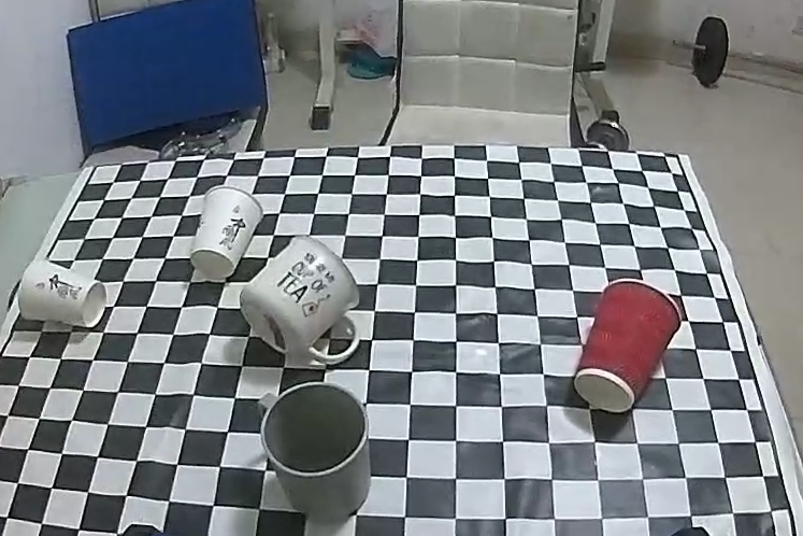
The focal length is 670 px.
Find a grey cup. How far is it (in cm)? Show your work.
Position in the image: (314, 425)
Edge pixels: (310, 382), (321, 518)
Size in the image = √((321 − 310)² + (518 − 382)²) = 136 px
Actual size ≈ 11.8 cm
Distance = focal length × actual size / size in the image = 670 × 11.8 / 136 = 58.1 cm
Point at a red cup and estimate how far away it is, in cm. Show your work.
Position in the image: (631, 333)
Edge pixels: (590, 406), (652, 287)
Size in the image = √((652 − 590)² + (406 − 287)²) = 134 px
Actual size ≈ 13.2 cm
Distance = focal length × actual size / size in the image = 670 × 13.2 / 134 = 66.0 cm
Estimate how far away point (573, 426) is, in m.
0.635
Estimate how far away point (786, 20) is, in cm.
239.8
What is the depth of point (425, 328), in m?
0.707
